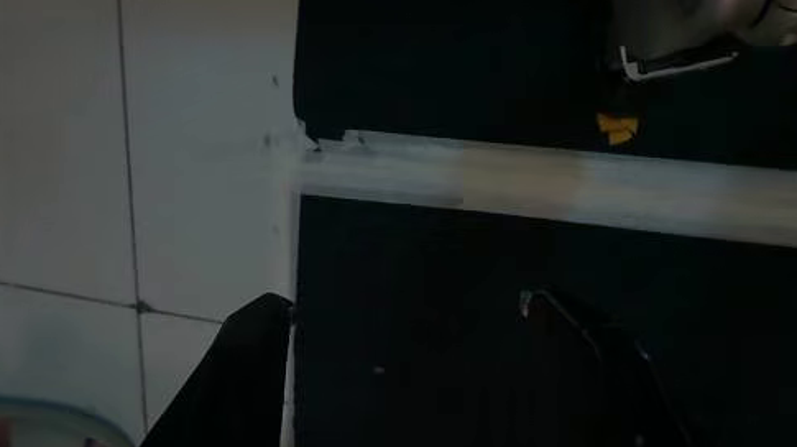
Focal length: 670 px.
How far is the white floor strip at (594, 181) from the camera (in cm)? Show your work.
True size ≈ 6.7 cm
Opposite edges: (590, 223), (597, 154)
Size in the image = √((597 − 590)² + (223 − 154)²) = 69 px
Distance = focal length × true size ÷ size in the image = 670 × 6.7 ÷ 69 = 65.1 cm
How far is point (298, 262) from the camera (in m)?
0.729
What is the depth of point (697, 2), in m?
0.240
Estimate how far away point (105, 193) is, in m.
0.751
